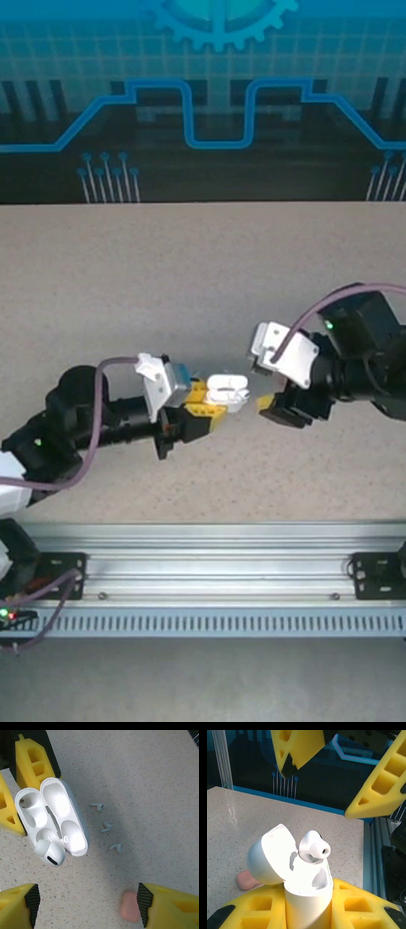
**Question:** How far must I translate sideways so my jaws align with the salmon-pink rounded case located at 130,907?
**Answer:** Right: 0.090 m.

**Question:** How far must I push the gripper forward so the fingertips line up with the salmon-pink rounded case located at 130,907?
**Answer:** 0.162 m.

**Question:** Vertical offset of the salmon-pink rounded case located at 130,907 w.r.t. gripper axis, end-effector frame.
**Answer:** Down: 0.218 m.

